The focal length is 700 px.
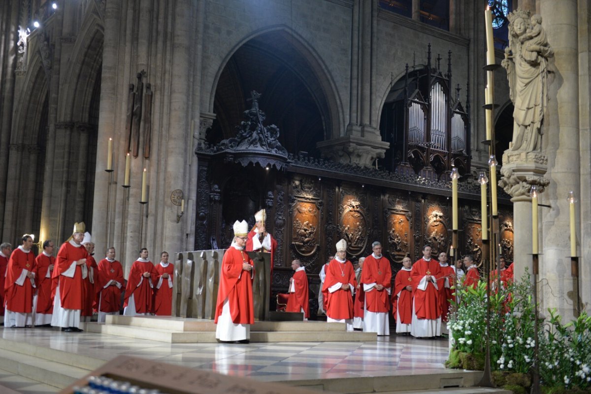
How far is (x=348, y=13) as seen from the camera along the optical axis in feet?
74.1

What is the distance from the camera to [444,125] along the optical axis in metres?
23.1

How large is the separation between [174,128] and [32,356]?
9.58 meters

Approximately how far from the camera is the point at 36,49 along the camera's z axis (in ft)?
89.4

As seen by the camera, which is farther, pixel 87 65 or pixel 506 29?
pixel 506 29

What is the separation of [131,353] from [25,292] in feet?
21.0

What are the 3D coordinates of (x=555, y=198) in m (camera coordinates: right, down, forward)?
(3.19, 0.02, 8.62)

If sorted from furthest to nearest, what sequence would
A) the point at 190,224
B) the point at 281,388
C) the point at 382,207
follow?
1. the point at 382,207
2. the point at 190,224
3. the point at 281,388

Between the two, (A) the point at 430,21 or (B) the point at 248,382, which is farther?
(A) the point at 430,21

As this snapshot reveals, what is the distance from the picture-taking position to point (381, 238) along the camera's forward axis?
66.9 ft

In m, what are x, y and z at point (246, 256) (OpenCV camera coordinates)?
(-0.69, 0.84, 10.01)

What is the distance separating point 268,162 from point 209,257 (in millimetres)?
6859

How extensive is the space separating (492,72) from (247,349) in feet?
14.6

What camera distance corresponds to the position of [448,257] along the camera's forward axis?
65.1ft

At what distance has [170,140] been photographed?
17.1 meters

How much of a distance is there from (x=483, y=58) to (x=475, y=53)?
0.36 meters

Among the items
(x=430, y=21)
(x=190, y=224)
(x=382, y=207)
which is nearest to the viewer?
(x=190, y=224)

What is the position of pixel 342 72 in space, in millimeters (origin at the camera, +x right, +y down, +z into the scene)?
(1489, -3944, 22234)

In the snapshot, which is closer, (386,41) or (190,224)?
(190,224)

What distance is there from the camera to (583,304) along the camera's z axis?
8406 millimetres

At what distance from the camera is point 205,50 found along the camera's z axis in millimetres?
19141

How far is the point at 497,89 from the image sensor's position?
2605cm

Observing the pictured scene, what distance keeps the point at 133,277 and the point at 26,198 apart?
14322 millimetres
